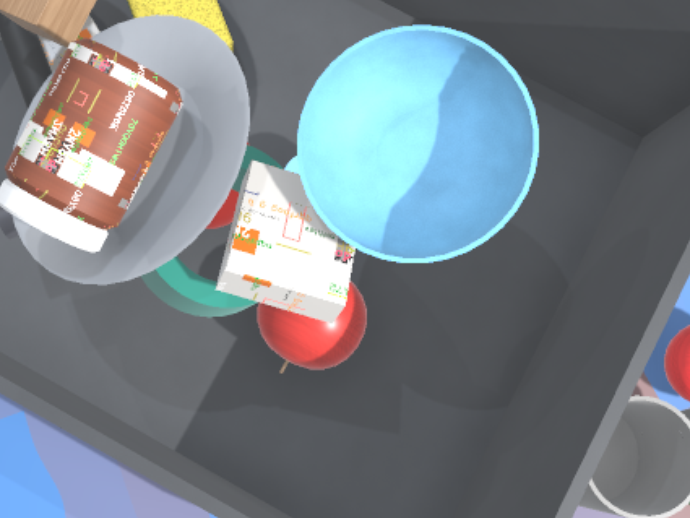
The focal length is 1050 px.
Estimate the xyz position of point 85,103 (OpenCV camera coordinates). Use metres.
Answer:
(-0.144, -0.086, 0.568)

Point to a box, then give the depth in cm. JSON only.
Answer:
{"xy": [284, 249], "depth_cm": 61.7}

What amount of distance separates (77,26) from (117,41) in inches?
1.09

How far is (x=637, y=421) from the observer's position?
30.60 inches

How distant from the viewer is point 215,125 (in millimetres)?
619

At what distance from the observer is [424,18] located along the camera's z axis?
0.826 metres

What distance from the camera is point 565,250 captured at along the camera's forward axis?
0.817 m

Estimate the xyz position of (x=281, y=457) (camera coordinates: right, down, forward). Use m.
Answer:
(-0.047, 0.146, 0.770)

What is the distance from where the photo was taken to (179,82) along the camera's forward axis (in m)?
0.645

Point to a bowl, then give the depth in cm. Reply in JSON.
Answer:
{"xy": [418, 143], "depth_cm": 65.2}

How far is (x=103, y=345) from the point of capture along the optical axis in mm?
769

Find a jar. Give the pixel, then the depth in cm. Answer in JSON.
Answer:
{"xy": [88, 145], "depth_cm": 56.8}

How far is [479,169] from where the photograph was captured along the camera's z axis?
64.4 centimetres

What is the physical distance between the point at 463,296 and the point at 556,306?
0.230 ft

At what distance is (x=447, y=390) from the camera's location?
0.791 metres
